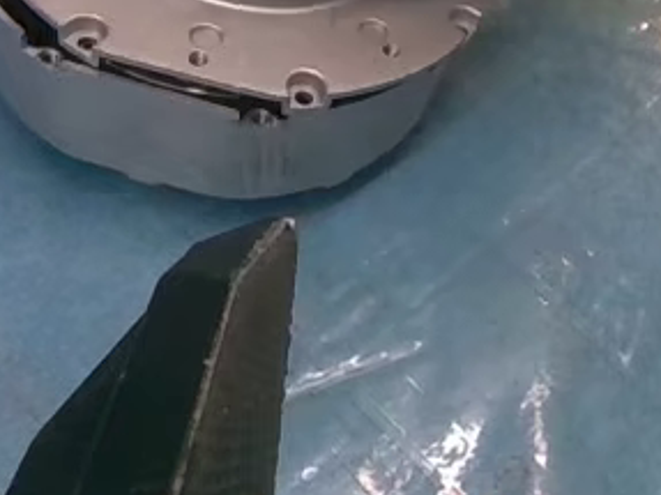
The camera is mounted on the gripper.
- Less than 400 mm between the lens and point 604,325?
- yes
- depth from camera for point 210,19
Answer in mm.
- Point 210,19 appears at a camera distance of 139 mm.
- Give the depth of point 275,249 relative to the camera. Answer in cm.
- From the lens, point 275,249 is about 9.9 cm away.
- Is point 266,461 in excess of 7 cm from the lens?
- yes
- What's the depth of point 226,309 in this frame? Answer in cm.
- Along the camera's viewing axis, point 226,309 is 7.8 cm out.
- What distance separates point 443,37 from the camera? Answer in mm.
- Seen from the camera, point 443,37 lies at a depth of 149 mm.
